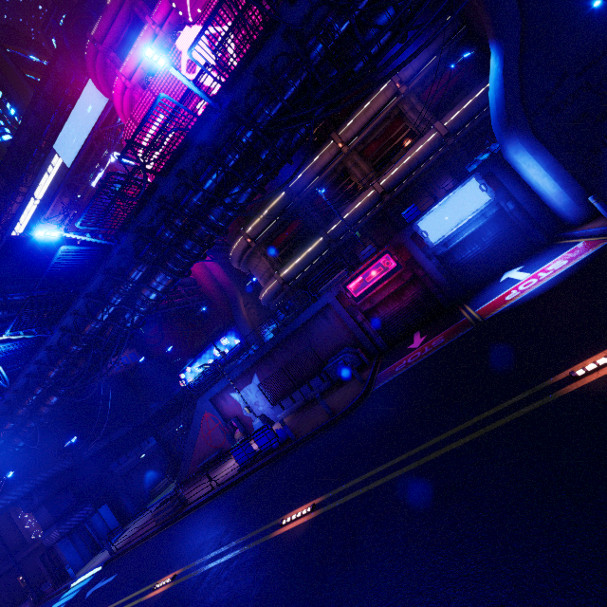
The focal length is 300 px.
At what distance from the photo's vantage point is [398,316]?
17953mm

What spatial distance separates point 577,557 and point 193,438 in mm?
24800

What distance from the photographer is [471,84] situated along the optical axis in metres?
19.6

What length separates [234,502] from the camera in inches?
491

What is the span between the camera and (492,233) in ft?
51.7

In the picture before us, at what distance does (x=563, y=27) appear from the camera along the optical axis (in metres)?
11.8

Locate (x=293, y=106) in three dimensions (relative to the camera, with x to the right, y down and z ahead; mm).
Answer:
(-420, -8298, 12797)

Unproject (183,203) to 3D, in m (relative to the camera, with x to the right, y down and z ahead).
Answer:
(-5.59, -4.66, 14.13)

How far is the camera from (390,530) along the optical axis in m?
5.21

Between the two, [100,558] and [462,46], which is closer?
[462,46]

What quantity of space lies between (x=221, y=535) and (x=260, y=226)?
20.3 metres

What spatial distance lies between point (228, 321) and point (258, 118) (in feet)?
90.7

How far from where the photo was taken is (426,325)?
16469 mm

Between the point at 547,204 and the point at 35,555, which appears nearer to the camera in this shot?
the point at 547,204

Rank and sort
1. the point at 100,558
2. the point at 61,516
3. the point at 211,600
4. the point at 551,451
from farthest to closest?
1. the point at 61,516
2. the point at 100,558
3. the point at 211,600
4. the point at 551,451

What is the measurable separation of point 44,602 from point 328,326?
1174 inches

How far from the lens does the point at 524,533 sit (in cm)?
367

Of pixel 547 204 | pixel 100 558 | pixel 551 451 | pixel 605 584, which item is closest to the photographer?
pixel 605 584

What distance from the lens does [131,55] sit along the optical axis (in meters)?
26.4

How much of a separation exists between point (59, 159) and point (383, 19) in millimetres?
46275

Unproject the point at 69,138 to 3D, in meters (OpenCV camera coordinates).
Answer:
(-29.99, -21.11, 38.94)

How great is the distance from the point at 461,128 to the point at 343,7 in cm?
1268

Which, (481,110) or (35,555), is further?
(35,555)
